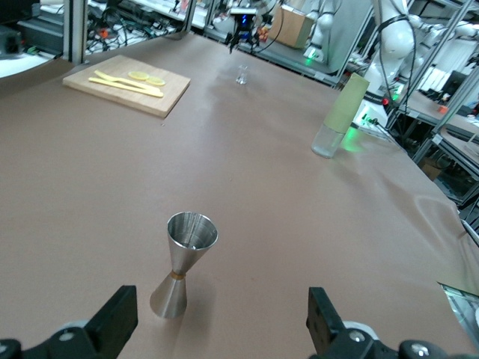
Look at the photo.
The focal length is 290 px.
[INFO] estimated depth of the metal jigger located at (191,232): 11in
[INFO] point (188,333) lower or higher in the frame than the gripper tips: lower
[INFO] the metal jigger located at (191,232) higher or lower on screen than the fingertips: higher
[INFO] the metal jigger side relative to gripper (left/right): left
